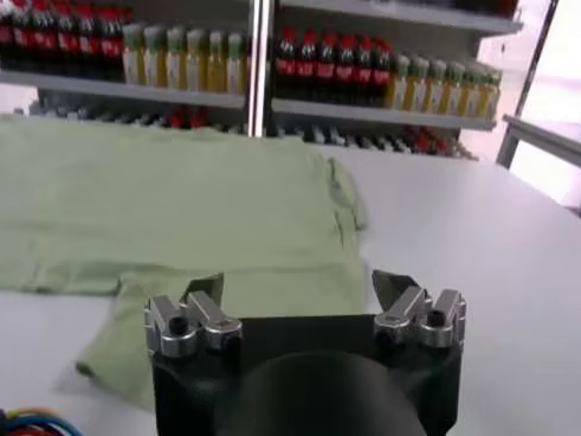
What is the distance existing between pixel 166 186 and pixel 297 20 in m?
1.351

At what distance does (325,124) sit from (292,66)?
1.213 ft

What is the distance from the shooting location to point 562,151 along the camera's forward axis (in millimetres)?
1035

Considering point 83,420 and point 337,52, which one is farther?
point 337,52

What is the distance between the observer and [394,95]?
56.97 inches

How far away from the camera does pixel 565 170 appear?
2.144 meters

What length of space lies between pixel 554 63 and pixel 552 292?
2079 mm

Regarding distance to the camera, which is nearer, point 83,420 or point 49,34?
point 83,420

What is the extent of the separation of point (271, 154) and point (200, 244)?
0.283 metres

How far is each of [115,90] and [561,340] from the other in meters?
1.500

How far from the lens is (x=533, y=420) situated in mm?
225

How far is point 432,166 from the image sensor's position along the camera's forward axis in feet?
2.136

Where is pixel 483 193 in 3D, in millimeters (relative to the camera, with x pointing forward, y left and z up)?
(555, -284, 36)

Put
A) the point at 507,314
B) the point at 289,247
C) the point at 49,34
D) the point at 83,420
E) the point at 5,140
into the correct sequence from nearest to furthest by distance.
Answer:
1. the point at 83,420
2. the point at 507,314
3. the point at 289,247
4. the point at 5,140
5. the point at 49,34

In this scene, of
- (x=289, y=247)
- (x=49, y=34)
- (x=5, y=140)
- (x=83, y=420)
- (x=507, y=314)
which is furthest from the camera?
(x=49, y=34)

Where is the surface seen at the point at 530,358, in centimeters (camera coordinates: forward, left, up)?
(27.1, -17.4, -10.2)

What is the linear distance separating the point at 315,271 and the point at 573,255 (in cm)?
30.1

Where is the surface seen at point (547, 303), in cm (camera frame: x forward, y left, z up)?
(33.1, -22.8, -7.6)

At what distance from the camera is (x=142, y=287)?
12.09 inches

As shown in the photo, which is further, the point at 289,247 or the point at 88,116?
the point at 88,116

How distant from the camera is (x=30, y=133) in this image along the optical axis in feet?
1.997

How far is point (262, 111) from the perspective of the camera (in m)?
1.382

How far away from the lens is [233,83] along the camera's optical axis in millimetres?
1427
